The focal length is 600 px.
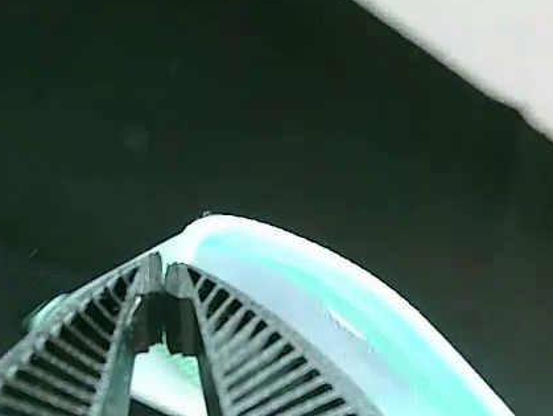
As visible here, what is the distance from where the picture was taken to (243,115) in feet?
1.359

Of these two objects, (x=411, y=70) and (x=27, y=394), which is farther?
(x=411, y=70)

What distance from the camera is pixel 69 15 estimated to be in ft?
1.488

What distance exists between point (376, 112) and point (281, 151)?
73 millimetres

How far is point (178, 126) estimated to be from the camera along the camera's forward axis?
1.337 ft

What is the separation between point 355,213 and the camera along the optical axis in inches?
14.99

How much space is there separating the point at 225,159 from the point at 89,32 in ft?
0.514

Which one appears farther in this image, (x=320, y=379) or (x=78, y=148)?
(x=78, y=148)

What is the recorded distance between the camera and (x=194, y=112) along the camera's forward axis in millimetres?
414

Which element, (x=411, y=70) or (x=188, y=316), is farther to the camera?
(x=411, y=70)

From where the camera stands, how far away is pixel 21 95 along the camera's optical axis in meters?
0.415

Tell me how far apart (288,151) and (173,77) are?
0.104 metres

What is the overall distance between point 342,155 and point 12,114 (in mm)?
230

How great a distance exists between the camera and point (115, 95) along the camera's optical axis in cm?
41.9

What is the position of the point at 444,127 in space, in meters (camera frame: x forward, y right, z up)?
(0.416, 0.112, 0.054)

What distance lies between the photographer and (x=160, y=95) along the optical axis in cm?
42.0

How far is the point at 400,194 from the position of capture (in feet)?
1.274

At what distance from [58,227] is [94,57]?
14.2cm

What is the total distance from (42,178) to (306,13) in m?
0.234

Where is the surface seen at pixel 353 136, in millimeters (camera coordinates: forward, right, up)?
(409, 51, 48)

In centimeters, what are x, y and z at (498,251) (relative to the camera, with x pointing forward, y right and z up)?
(37.6, 13.3, -2.6)
